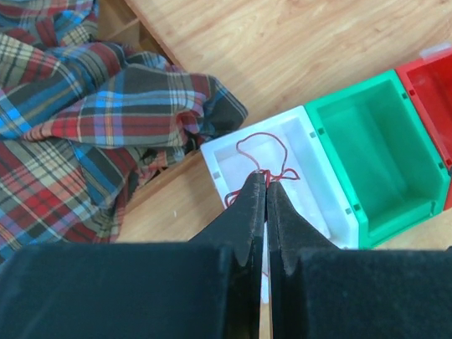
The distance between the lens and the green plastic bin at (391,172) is 47.5cm.
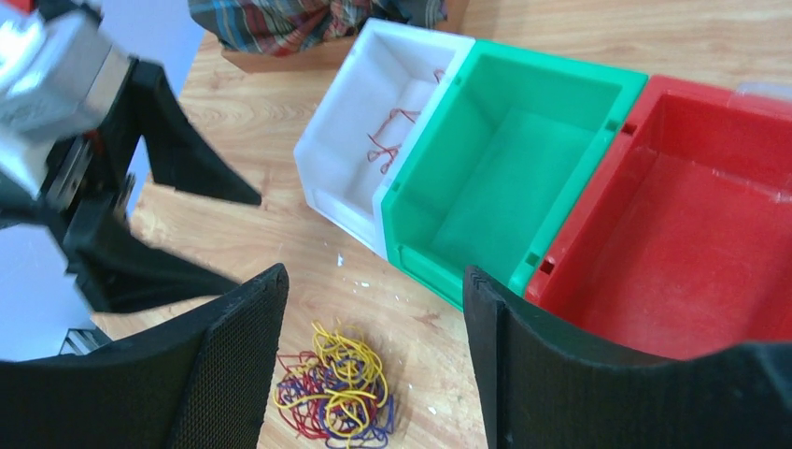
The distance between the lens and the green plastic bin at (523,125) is 33.8cm.
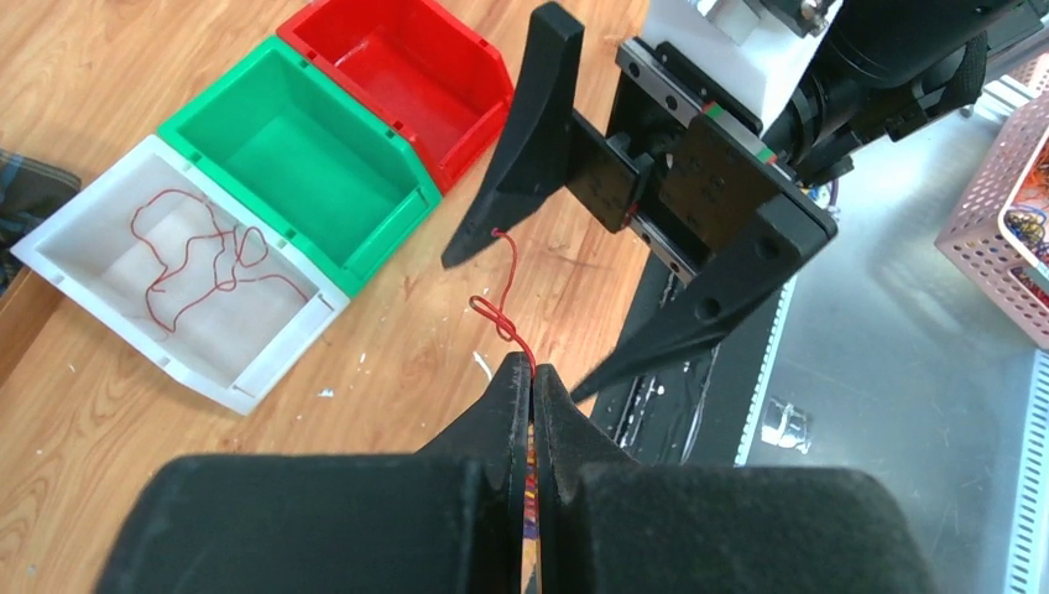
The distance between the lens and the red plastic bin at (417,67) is 52.9cm.
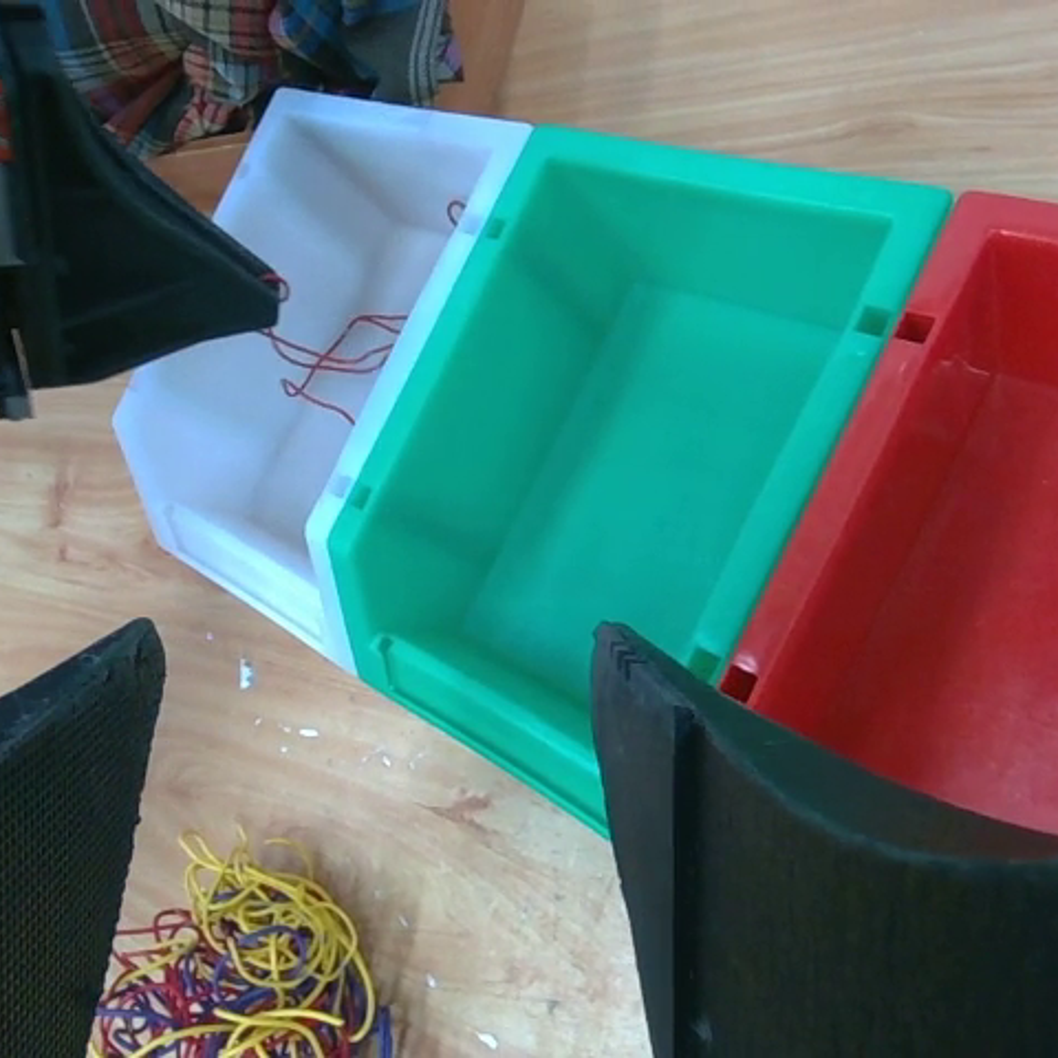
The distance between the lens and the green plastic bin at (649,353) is 33.0cm.
